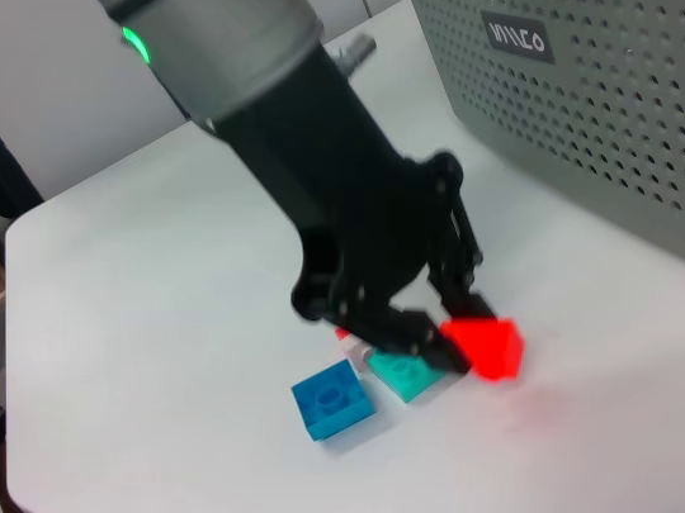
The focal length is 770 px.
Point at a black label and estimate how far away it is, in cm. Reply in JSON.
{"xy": [523, 36], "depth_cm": 36.5}
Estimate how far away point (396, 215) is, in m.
0.273
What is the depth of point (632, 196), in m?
0.356
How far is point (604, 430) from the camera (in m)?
0.301
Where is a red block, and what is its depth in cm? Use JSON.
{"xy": [486, 348], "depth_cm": 31.2}
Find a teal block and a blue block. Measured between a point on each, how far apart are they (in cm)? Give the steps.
Teal block: at (409, 375), depth ≈ 35.4 cm
Blue block: at (332, 400), depth ≈ 36.1 cm
Gap across the image ≈ 3.7 cm
Depth gap = 36.1 − 35.4 = 0.7 cm
Straight-line distance = √(gap across the image² + depth gap²) = √(3.7² + 0.7²) = 3.8 cm
